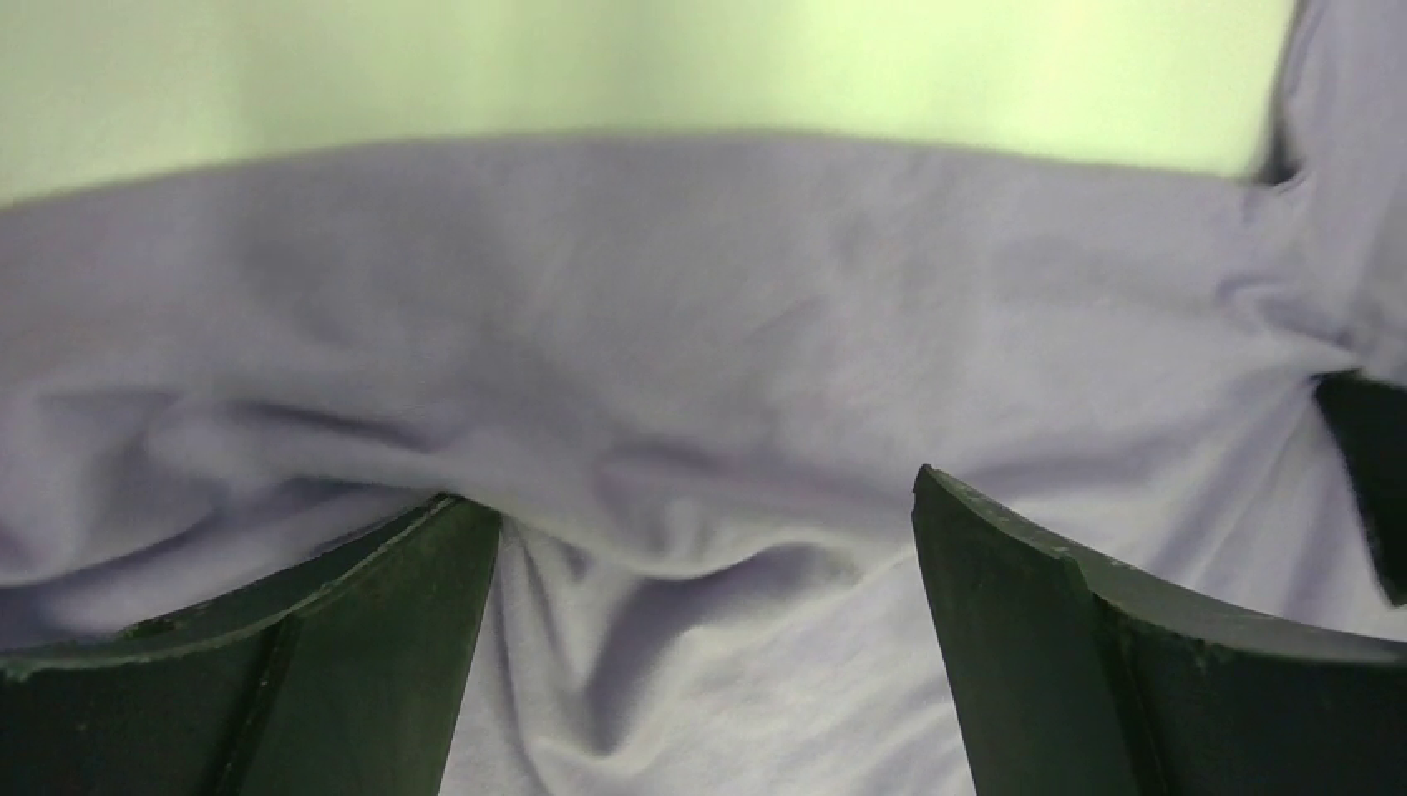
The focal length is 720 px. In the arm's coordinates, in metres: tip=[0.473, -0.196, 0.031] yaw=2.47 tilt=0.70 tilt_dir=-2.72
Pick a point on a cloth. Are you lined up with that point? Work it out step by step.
Cloth: pixel (661, 340)
Going straight down, the gripper lands at: (684, 468)
Error right in the image ≈ -0.004 m
Error up in the image ≈ 0.030 m
Image right, in the arm's axes = (cos(yaw), sin(yaw)) = (cos(2.47), sin(2.47)) = (-0.783, 0.622)
Image up, in the arm's axes = (-sin(yaw), cos(yaw)) = (-0.622, -0.783)
Move = error right · image right + error up · image up = -0.004 · (-0.783, 0.622) + 0.030 · (-0.622, -0.783) = (-0.016, -0.026) m
New position = tip + move = (0.473, -0.196) + (-0.016, -0.026) = (0.457, -0.222) m
Length of the move = √((-0.016)² + (-0.026)²) = 0.031 m
Lined up (within 0.02 m)? 0.031 ≥ 0.02, so no
